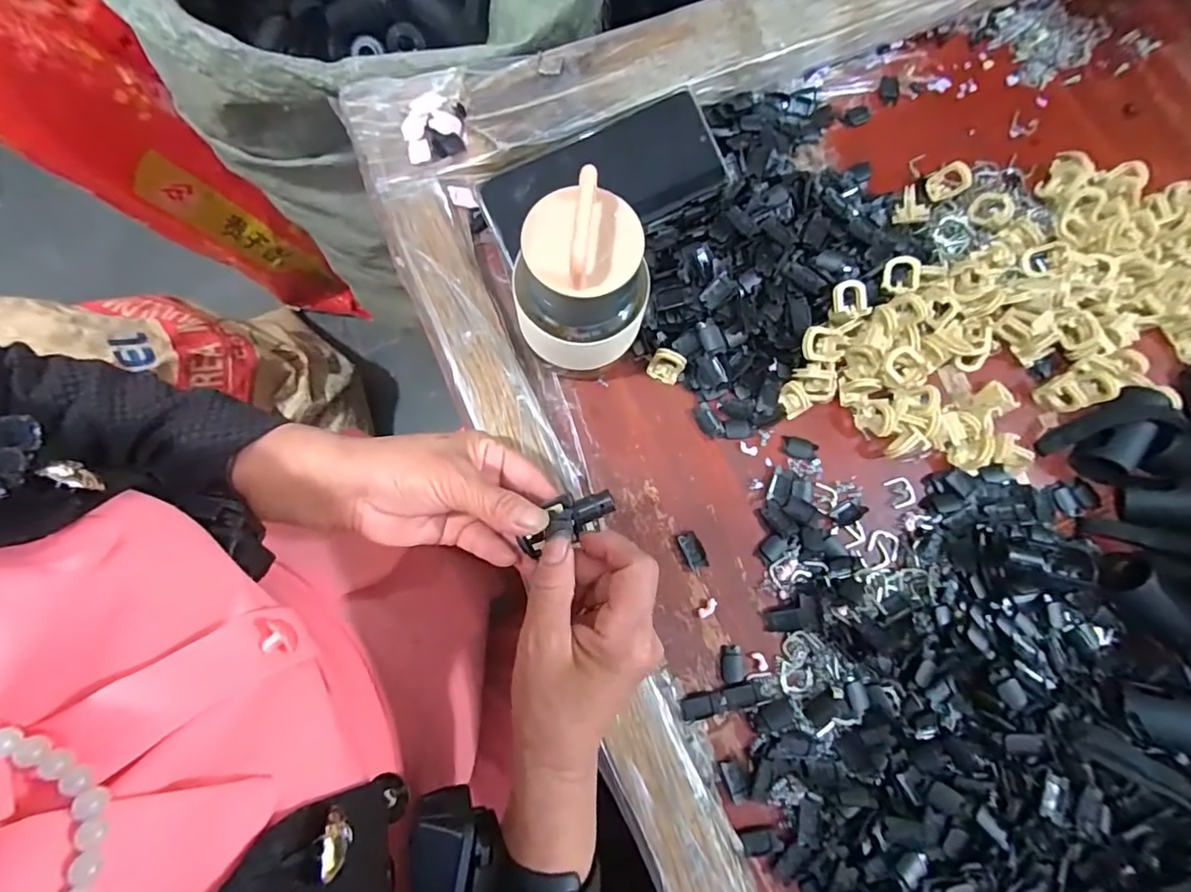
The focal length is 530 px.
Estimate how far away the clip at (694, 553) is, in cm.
34.0
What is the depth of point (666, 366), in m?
0.346
